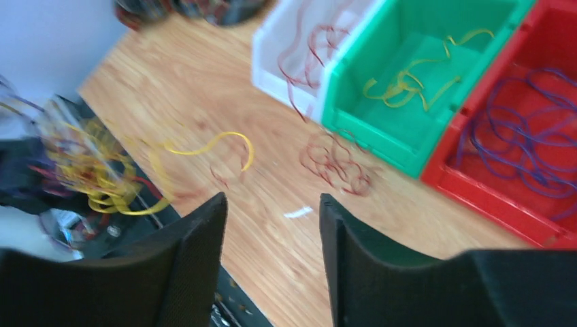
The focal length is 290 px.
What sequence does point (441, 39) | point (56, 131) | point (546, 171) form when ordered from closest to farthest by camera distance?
point (546, 171)
point (441, 39)
point (56, 131)

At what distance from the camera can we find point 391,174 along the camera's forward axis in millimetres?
318

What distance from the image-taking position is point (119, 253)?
0.239 feet

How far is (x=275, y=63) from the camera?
0.391 metres

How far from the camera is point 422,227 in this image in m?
0.291

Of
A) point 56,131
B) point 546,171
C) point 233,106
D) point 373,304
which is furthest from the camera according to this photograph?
point 56,131

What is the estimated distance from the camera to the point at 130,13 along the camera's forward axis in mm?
545

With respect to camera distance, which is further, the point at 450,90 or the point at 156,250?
the point at 450,90

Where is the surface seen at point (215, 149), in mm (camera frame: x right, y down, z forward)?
(-101, -18, 421)

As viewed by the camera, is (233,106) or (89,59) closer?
(233,106)

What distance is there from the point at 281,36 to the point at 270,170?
17.3 cm

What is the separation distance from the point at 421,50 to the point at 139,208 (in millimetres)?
446

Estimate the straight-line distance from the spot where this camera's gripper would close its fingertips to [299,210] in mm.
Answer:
201

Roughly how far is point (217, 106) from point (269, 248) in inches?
9.02

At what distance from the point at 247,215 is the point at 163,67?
334 millimetres

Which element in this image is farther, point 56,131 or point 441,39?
point 56,131

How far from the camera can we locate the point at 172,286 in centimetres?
7.7

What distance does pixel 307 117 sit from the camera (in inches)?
13.65

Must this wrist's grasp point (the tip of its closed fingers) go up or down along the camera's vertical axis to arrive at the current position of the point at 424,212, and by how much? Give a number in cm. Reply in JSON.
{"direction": "down", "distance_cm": 3.1}

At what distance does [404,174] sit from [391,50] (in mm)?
150

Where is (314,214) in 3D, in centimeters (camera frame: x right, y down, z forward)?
(3.3, 6.1, 33.6)

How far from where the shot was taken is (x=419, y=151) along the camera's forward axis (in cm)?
26.5

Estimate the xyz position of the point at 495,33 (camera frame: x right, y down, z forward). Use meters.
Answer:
(0.207, -0.127, 0.287)

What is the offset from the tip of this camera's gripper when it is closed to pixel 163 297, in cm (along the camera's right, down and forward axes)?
(-2.4, 1.4, -7.8)

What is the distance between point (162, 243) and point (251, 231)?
0.932ft

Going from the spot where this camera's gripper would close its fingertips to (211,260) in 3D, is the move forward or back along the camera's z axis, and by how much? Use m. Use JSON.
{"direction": "back", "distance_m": 0.032}

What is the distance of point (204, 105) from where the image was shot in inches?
18.01
